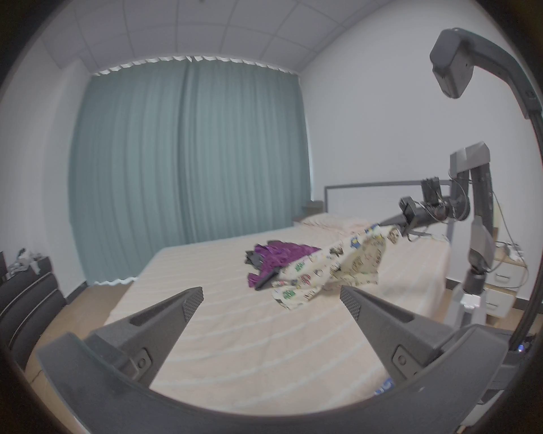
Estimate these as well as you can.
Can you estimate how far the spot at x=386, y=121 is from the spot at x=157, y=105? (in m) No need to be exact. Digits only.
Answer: 2.46
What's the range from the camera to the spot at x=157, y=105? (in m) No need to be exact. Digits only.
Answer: 1.19
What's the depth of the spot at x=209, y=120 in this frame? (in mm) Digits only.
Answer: 1480
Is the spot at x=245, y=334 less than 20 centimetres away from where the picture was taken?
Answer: no
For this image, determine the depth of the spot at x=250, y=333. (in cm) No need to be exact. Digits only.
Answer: 36
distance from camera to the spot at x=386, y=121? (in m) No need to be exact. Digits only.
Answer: 0.98
